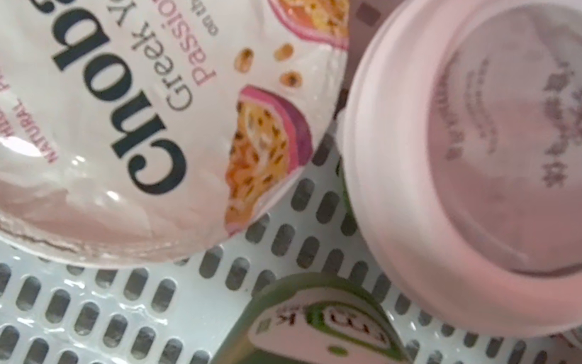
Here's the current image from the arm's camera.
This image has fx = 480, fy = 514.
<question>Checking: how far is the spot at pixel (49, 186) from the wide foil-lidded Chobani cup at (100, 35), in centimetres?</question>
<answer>Straight line: 3.1 cm.</answer>
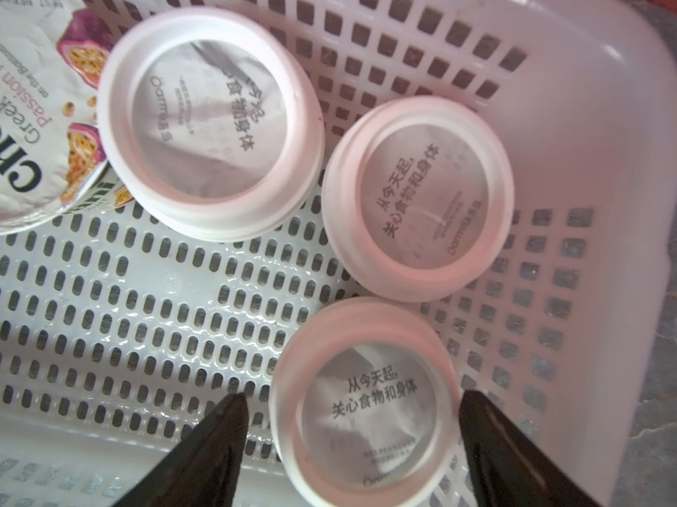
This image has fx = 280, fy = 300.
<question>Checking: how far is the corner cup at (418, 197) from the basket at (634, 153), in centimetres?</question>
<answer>Straight line: 6.7 cm.</answer>
